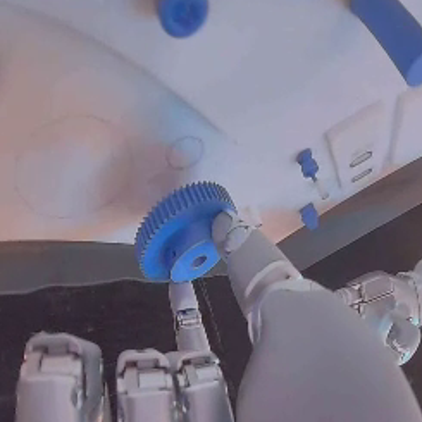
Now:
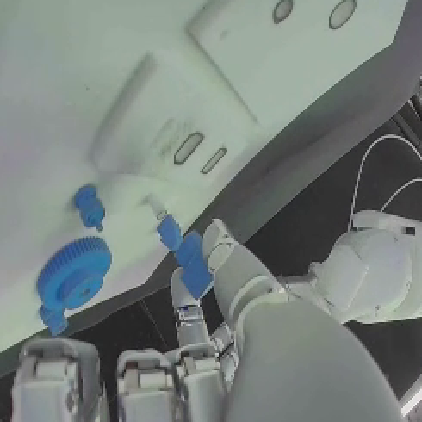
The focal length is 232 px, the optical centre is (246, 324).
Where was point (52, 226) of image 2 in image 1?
[278, 160]
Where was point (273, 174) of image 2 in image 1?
[369, 205]
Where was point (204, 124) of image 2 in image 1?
[375, 148]
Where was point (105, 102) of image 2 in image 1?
[355, 108]
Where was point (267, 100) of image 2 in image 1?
[404, 148]
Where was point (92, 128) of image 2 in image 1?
[341, 116]
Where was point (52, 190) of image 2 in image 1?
[301, 135]
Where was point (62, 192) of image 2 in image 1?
[302, 141]
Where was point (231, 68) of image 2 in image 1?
[405, 123]
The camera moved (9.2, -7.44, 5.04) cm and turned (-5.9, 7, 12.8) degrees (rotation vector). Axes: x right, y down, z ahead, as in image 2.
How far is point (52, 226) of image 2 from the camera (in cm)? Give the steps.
Same point in image 1: (278, 160)
Lens distortion: too large to triangulate
Depth by eye: about 10.2 cm
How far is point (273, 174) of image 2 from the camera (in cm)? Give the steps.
Same point in image 1: (369, 205)
Lens distortion: too large to triangulate
Depth by eye: about 31.9 cm
